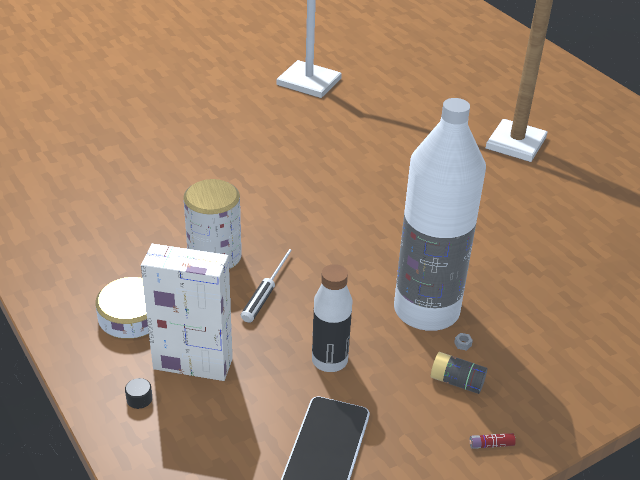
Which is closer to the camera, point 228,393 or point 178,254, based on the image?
point 178,254

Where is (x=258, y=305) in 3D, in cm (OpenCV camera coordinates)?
(-7.9, 8.5, 121.6)

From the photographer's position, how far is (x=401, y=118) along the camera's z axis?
159.9 cm

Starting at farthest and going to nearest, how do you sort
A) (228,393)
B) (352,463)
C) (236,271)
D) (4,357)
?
(4,357) → (236,271) → (228,393) → (352,463)

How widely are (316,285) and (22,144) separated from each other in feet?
1.858

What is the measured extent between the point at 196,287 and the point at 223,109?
624 millimetres

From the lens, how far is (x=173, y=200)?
1404 mm

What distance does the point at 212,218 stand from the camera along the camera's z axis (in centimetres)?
121.8

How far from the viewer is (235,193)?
1241mm

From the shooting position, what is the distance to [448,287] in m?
1.168

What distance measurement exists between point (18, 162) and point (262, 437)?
0.661m

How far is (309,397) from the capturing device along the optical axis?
1120 millimetres

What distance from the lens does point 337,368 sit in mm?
1150

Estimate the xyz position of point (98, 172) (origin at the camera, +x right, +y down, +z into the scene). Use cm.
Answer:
(-34.2, -10.4, 145.2)

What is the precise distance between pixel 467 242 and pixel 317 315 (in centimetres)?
20.2

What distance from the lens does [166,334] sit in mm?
1101

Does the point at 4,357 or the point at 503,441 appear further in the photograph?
the point at 4,357
